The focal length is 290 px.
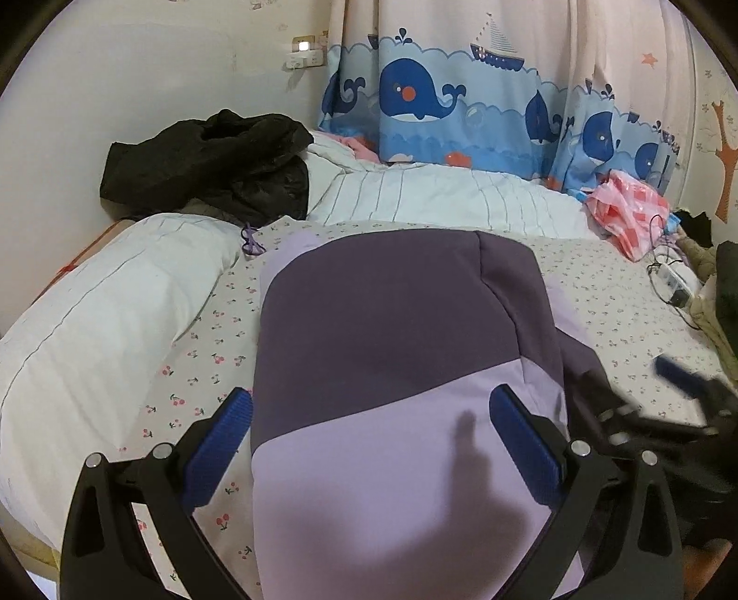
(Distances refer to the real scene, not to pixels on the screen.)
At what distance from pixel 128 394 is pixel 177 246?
269 mm

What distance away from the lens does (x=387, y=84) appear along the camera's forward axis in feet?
2.442

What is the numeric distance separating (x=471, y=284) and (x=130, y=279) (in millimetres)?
429

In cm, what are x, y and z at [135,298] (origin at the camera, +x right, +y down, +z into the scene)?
(-31.2, -0.5, 29.1)

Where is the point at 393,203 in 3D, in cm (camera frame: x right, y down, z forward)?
(6.2, -24.4, 70.2)

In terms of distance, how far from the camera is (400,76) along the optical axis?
73.3cm

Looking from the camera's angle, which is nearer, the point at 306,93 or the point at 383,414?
the point at 383,414

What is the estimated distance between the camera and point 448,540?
86 millimetres

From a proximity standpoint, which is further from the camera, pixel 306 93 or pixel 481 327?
pixel 306 93

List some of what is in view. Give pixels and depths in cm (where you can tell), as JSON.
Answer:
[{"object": "pink plastic bag", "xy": [630, 216]}, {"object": "whale-print curtain", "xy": [463, 105], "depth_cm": 79.1}, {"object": "white pillow", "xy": [89, 314]}, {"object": "white striped duvet", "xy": [439, 192], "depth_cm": 75.1}, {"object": "cherry-print bed sheet", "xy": [210, 332], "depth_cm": 35.3}, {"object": "large garment", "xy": [393, 370], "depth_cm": 14.3}]

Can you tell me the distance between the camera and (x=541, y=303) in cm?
17.3

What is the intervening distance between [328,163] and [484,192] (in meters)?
0.459

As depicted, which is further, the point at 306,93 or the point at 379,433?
the point at 306,93

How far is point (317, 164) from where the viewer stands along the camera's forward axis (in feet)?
2.434

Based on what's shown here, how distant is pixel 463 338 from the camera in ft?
0.492

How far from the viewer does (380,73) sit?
72.2 cm

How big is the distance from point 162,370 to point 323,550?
0.301 meters

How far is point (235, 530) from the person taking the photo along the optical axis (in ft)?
0.562
